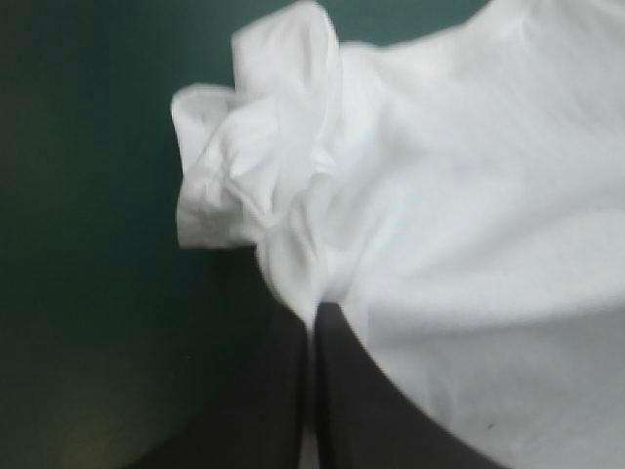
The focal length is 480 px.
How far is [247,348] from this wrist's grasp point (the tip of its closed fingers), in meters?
0.19

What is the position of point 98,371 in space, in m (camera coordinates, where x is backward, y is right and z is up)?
(-0.294, -0.127, -0.097)

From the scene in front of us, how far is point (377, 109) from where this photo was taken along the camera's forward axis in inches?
11.80

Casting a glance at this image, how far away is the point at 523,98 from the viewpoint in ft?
1.01

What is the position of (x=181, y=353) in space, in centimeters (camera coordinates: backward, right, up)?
(-29.7, -7.8, -8.7)

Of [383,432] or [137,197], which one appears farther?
[137,197]

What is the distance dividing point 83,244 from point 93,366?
76 millimetres

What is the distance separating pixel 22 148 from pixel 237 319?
0.599ft

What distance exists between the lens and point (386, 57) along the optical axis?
0.32 metres

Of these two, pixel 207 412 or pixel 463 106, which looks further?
pixel 463 106

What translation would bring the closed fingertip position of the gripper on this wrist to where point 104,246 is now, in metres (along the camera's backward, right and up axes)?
(-0.190, -0.132, 0.008)

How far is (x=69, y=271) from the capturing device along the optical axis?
0.31m

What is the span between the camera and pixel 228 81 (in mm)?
333

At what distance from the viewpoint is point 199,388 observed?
292mm

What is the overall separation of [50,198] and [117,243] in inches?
2.13

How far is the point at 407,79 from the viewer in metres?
0.32

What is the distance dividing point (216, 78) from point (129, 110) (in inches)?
2.45

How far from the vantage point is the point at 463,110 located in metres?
0.30

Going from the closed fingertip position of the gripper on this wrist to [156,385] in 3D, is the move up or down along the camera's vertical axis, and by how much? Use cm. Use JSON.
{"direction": "down", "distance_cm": 7.4}

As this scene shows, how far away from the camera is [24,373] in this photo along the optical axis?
29.4cm

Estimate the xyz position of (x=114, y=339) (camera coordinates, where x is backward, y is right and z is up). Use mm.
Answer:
(-298, -119, -79)

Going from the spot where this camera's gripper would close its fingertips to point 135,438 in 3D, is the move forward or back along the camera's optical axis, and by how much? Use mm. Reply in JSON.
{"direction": "forward", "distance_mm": 166}

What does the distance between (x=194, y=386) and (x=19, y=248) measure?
142mm

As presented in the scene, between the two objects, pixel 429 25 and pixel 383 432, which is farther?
pixel 429 25

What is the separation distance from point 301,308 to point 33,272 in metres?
0.26
